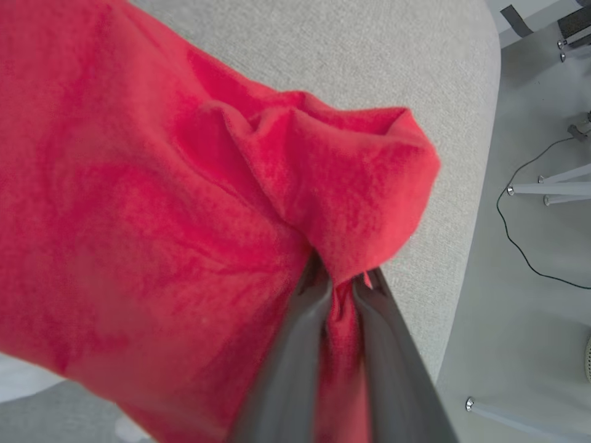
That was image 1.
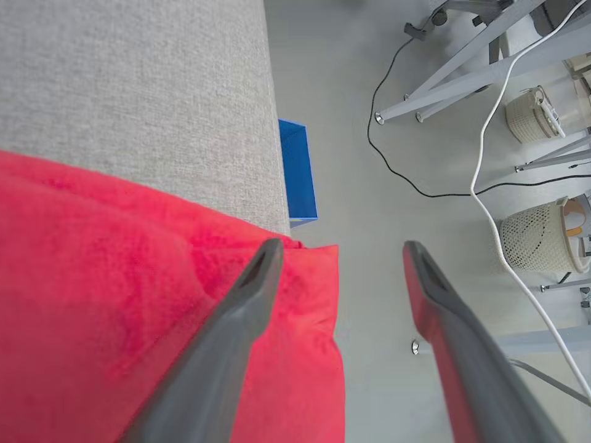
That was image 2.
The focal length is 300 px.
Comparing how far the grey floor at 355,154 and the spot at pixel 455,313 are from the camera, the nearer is the spot at pixel 455,313.
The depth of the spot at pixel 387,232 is 104.7 cm.
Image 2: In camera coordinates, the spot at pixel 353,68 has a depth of 119.0 cm.
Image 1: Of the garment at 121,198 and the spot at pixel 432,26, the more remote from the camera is the spot at pixel 432,26.
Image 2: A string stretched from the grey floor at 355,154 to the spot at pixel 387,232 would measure 30.0 cm.
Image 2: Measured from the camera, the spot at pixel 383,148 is 117.7 cm away.
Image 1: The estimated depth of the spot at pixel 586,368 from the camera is 118.9 cm.
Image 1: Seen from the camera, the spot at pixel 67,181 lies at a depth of 12.0 cm.
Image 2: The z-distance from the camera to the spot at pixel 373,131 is 118.7 cm.
